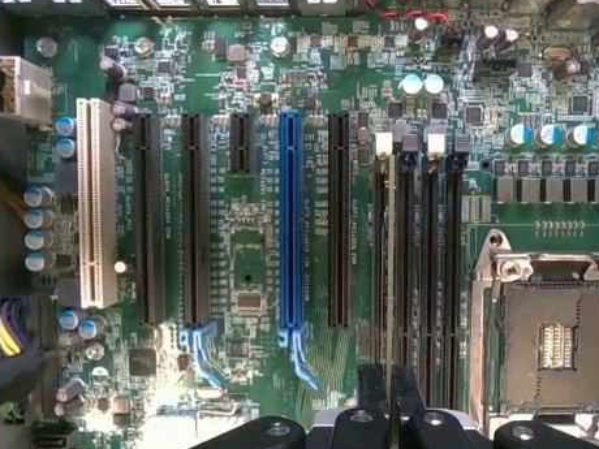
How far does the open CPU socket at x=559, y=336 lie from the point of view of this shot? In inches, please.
8.4 in.
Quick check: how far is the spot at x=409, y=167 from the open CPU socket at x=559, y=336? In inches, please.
3.9 in.
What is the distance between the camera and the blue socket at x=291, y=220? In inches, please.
8.4 in.
